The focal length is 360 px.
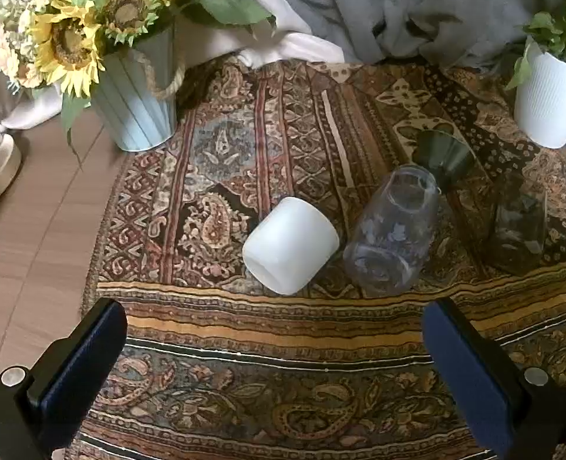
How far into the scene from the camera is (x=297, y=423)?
0.259 metres

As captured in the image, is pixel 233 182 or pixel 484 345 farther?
pixel 233 182

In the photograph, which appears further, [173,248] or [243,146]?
[243,146]

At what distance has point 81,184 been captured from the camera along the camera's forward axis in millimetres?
437

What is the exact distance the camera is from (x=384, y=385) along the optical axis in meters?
0.273

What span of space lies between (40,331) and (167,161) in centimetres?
26.8

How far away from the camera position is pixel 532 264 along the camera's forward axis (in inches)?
12.80

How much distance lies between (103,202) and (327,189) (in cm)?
27.7

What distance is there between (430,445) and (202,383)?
196mm

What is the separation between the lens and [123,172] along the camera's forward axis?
44.4 centimetres

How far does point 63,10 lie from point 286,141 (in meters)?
0.315

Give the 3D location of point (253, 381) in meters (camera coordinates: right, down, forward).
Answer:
(-0.024, 0.127, 0.283)

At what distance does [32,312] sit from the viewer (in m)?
0.322

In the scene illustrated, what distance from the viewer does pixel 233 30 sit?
47.7 centimetres

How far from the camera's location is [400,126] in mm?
478

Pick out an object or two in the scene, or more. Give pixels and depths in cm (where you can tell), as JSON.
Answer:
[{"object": "white plant pot", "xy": [558, 99], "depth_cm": 37.1}, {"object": "dark clear tumbler", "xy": [516, 231]}, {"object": "dark green cup", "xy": [446, 156], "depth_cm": 36.6}, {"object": "sunflower bucket", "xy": [138, 105], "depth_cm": 40.3}, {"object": "white cup", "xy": [292, 244], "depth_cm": 29.8}, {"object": "patterned cloth", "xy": [279, 387], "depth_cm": 27.9}]

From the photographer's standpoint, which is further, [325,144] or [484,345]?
[325,144]

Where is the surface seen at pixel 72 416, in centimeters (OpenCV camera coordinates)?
(-5.0, 4.7, 6.9)
